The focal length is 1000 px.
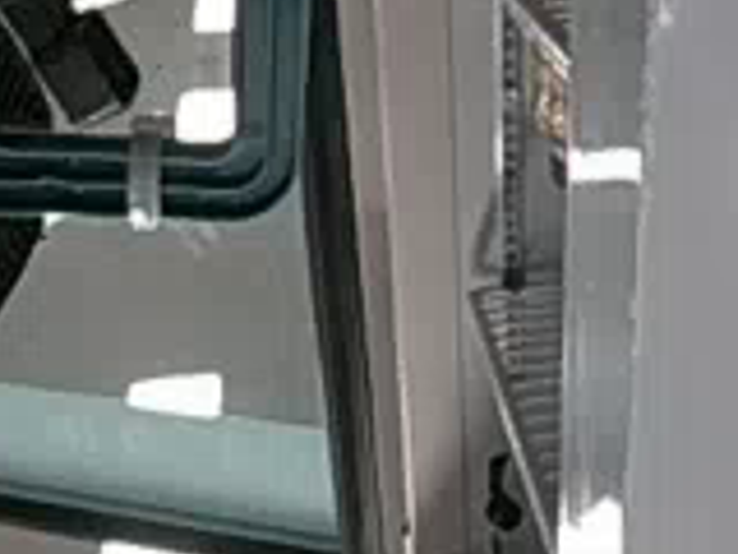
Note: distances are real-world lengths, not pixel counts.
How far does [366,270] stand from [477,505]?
24.3cm

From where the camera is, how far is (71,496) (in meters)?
1.036

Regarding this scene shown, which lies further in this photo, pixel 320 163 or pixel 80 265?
pixel 80 265

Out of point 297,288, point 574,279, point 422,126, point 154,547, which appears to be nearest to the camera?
point 574,279

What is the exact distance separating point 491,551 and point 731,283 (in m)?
0.785

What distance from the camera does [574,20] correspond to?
189mm

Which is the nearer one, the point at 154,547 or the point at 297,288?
the point at 297,288

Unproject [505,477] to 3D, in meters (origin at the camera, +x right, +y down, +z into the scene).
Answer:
(0.115, 0.167, 0.869)

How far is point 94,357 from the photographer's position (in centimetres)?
94.5

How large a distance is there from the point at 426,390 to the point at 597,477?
0.623m

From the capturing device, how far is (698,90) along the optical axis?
162mm

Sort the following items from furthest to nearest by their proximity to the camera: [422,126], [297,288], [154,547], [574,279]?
[154,547], [297,288], [422,126], [574,279]

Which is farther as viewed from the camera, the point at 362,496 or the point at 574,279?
the point at 362,496

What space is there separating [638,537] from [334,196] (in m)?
0.572

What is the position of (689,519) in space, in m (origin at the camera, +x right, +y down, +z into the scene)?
(0.065, 0.049, 0.209)

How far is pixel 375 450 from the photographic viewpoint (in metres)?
0.897

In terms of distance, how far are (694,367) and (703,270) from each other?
2.1cm

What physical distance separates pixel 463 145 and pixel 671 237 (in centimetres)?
56.4

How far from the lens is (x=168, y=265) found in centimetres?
87.9

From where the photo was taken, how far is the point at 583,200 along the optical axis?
7.96 inches

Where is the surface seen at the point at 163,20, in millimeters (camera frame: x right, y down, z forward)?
(-173, -216, 824)

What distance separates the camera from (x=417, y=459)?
88.5cm

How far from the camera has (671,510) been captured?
20.8 centimetres
